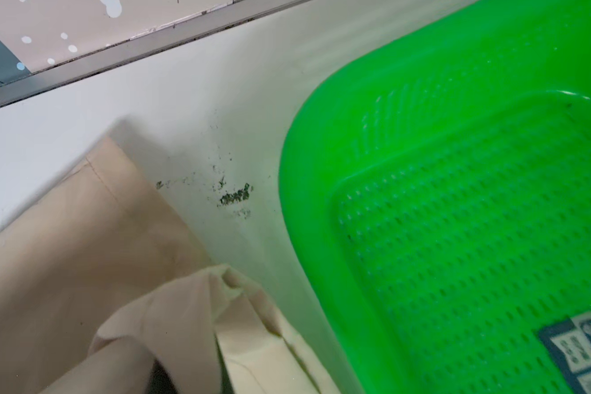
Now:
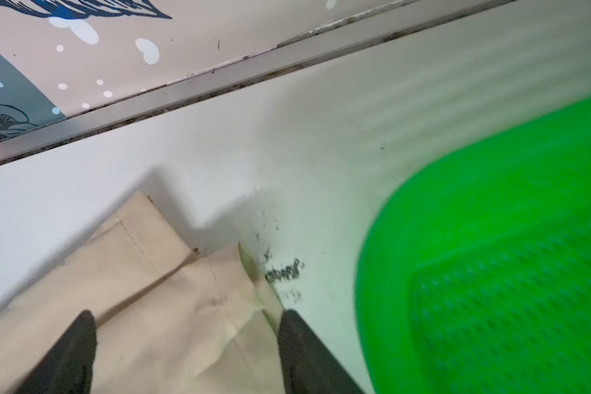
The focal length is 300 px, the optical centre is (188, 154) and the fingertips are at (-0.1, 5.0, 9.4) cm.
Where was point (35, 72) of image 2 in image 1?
out of view
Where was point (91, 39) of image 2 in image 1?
out of view
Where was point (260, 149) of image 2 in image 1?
[218, 92]
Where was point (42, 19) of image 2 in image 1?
out of view
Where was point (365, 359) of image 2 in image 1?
[300, 256]
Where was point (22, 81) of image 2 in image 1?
out of view
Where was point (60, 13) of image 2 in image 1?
out of view
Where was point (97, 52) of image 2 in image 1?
[60, 3]
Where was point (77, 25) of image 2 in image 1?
out of view
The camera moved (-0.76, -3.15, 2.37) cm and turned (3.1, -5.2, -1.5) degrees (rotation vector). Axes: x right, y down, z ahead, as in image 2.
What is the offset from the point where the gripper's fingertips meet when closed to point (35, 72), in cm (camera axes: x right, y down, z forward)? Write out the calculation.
Match in image 1: out of view, so can't triangulate
Estimated depth ≈ 27.1 cm
Right of the camera ≈ -13.9 cm
Down from the camera ≈ -6.9 cm
Offset = (right, down, depth) - fingertips = (-13.9, -6.9, 27.1) - (-0.1, 5.0, 9.4) = (-13.8, -11.9, 17.7) cm
Between the fingers? no
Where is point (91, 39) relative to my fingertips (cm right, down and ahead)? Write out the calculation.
Match in image 1: out of view, so can't triangulate
Estimated depth ≈ 25.1 cm
Right of the camera ≈ -8.1 cm
Down from the camera ≈ -9.0 cm
Offset = (right, down, depth) - fingertips = (-8.1, -9.0, 25.1) - (-0.1, 5.0, 9.4) = (-8.0, -14.0, 15.7) cm
Between the fingers? no
